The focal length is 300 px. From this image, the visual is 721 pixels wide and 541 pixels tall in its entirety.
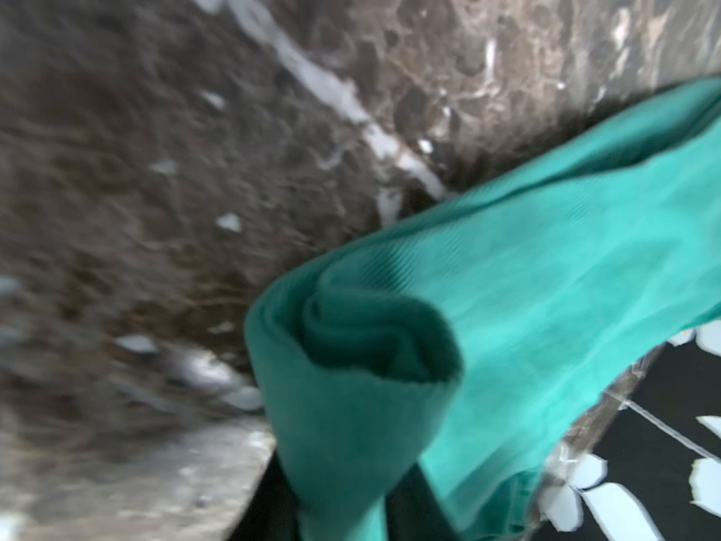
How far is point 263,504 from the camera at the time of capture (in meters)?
0.065

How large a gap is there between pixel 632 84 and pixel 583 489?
0.642 m

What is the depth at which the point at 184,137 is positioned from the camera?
5.9 centimetres

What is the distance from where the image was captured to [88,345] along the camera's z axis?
0.063 m

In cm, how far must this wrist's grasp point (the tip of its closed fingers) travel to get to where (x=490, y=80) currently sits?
11.6

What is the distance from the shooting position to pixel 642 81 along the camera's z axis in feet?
0.505

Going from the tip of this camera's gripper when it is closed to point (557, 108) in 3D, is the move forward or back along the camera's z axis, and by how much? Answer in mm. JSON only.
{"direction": "forward", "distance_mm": 28}

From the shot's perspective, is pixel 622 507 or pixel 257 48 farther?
pixel 622 507

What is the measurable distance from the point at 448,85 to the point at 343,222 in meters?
0.050

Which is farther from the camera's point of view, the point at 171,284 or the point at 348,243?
the point at 348,243

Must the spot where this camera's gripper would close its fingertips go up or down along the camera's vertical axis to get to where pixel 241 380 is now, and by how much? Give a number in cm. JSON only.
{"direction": "up", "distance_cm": 1.9}

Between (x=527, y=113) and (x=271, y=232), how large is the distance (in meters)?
0.105

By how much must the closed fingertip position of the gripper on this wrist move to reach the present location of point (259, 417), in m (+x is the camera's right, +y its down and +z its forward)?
(-0.030, -0.005, 0.001)

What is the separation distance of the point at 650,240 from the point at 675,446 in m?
0.569

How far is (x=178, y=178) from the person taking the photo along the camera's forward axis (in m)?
0.061

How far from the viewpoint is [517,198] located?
0.107 m

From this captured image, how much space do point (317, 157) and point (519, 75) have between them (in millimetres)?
80

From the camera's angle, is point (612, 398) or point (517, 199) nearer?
point (517, 199)

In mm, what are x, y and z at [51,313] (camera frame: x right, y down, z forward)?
(-61, 8, 58)

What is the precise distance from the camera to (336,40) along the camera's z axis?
0.225ft

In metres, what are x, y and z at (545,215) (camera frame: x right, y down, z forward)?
(0.068, -0.019, 0.114)

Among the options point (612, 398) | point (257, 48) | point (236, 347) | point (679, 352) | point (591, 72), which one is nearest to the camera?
point (257, 48)

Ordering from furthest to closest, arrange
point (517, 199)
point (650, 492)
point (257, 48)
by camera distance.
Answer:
point (650, 492) → point (517, 199) → point (257, 48)

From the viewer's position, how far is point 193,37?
0.179 feet

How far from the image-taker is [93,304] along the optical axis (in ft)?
0.200

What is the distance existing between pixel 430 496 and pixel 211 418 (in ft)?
0.203

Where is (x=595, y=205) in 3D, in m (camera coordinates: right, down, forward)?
(0.095, -0.025, 0.125)
